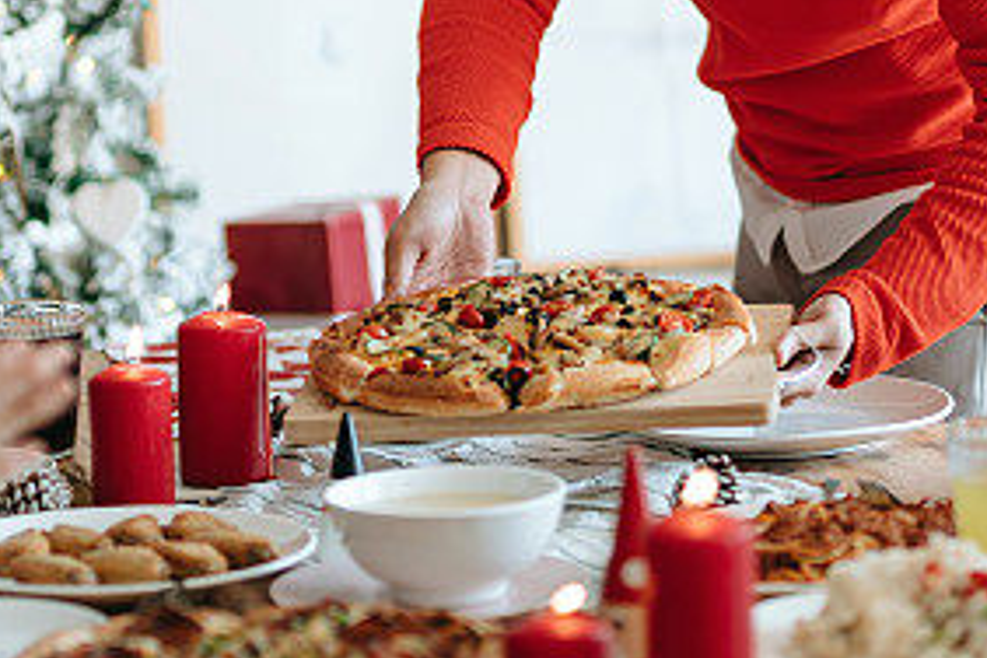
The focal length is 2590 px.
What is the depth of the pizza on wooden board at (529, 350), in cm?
220.1
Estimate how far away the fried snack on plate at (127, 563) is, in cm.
177.4
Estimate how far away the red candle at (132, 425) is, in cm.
207.2
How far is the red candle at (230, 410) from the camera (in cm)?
215.4
